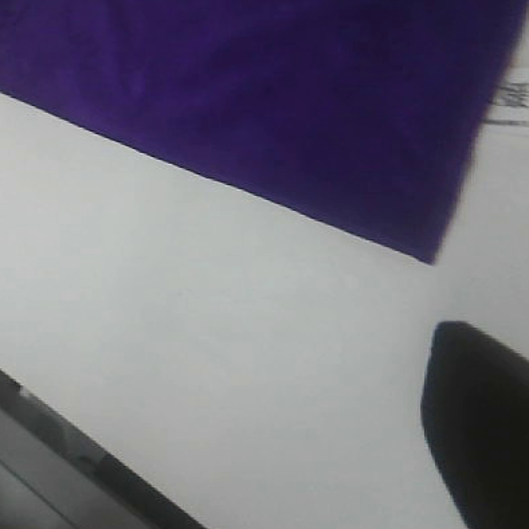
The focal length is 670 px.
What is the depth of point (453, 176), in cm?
25.8
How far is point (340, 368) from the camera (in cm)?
26.9
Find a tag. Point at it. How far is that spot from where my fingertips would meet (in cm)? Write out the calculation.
Where the fingertips would meet: at (189, 375), depth ≈ 12.0 cm
Tag: at (520, 102), depth ≈ 24.1 cm
Forward = object depth - fingertip depth = 24.1 - 12.0 = 12.1 cm
Right of the fingertips ≈ 11.8 cm
Down from the fingertips ≈ -6.6 cm
Total distance = sqrt(forward^2 + right^2 + down^2) = sqrt(12.1^2 + 11.8^2 + (-6.6)^2) = 18.1 cm
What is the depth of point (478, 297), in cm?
24.5
